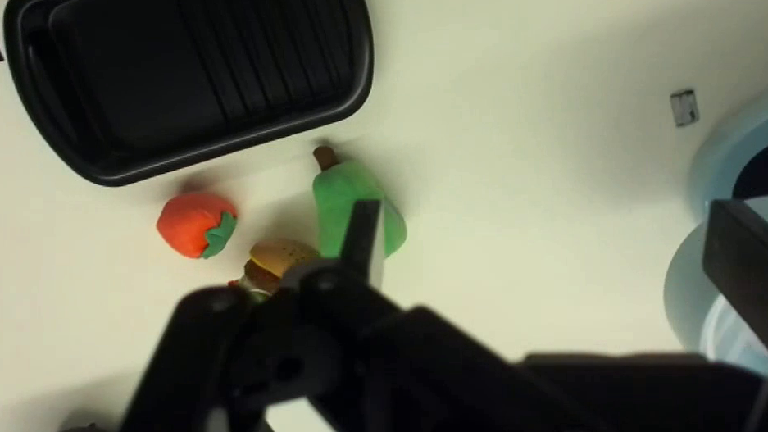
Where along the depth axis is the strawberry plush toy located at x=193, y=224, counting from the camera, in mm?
439 millimetres
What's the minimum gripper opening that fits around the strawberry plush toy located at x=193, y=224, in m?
0.053 metres
